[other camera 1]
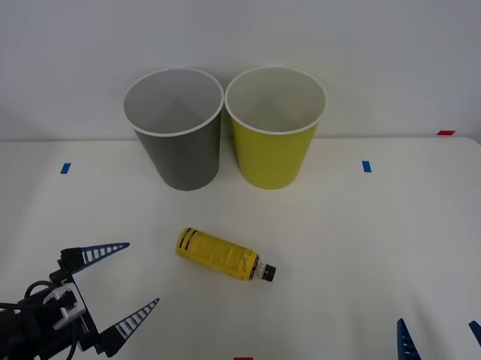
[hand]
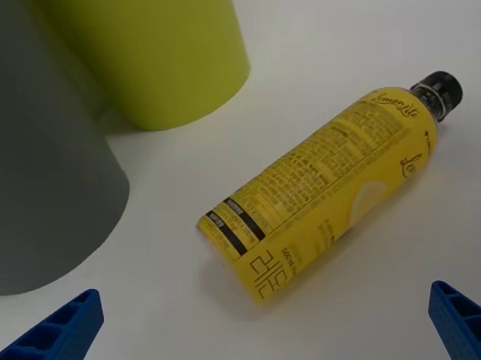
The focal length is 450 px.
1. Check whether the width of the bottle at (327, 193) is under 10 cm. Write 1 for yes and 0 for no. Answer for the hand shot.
1
